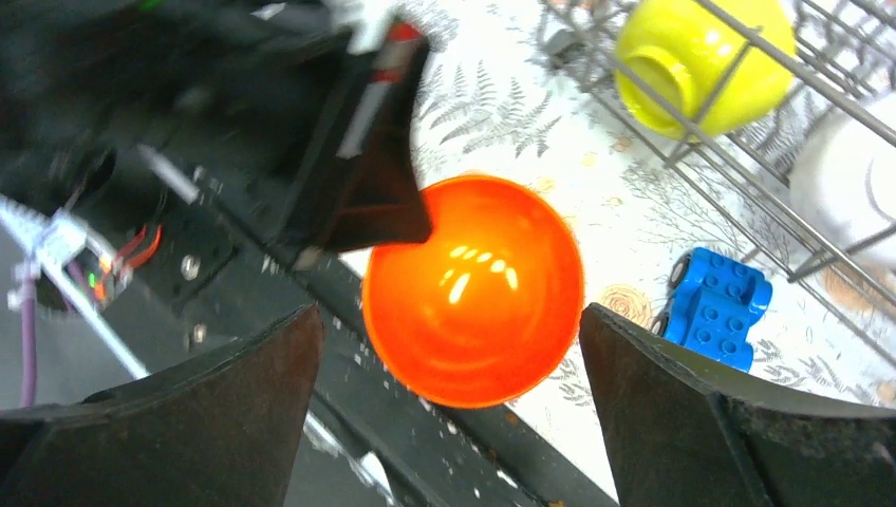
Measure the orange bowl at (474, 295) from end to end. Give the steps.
Physical size ≈ 11.1 cm
Endpoints: (402, 382), (550, 207)
Size in pixels = √((550 − 402)² + (382 − 207)²) = 229 px
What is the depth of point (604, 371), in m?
0.125
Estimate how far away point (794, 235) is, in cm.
34.4
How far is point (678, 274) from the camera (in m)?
0.329
